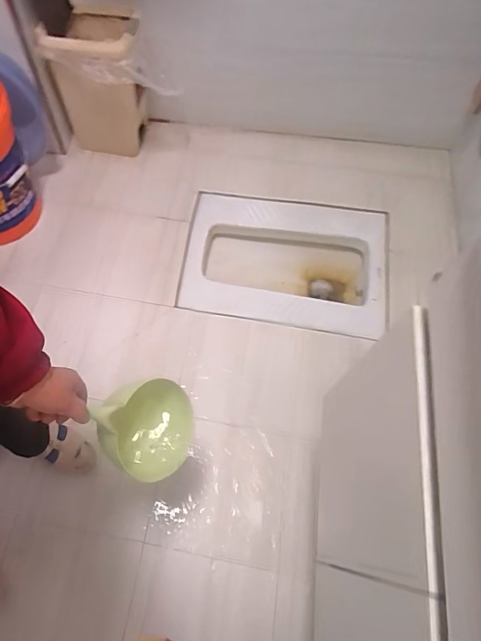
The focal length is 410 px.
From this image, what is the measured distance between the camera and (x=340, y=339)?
1.149m

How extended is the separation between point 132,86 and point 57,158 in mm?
390

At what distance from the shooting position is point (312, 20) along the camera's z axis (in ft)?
3.930

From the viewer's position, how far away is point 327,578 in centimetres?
86.7

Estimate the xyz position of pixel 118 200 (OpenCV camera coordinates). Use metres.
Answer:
(-0.409, -0.393, 1.369)

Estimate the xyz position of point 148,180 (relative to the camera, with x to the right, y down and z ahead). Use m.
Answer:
(-0.312, -0.457, 1.385)

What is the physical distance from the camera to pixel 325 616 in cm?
83.9

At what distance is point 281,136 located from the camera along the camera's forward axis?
1501 mm

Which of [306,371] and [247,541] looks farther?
[306,371]

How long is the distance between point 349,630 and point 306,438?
0.396 meters

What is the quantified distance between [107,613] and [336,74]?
5.070ft

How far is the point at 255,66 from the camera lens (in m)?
1.356

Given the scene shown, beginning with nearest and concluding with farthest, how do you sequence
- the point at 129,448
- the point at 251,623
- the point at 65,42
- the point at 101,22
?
the point at 129,448 → the point at 251,623 → the point at 65,42 → the point at 101,22

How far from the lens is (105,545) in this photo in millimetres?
866

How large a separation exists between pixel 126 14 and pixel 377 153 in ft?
2.825

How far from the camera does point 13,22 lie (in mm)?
1059

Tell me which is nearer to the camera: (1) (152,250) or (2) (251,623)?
(2) (251,623)

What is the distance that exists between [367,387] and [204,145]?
95.1 cm

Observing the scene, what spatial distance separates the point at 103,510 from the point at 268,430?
440mm

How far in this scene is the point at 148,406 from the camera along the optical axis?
2.308ft

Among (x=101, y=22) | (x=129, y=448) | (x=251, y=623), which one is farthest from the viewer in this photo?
(x=101, y=22)

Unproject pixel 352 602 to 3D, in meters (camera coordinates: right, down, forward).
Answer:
(0.229, 0.586, 0.837)

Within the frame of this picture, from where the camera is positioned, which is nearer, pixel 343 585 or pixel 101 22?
pixel 343 585
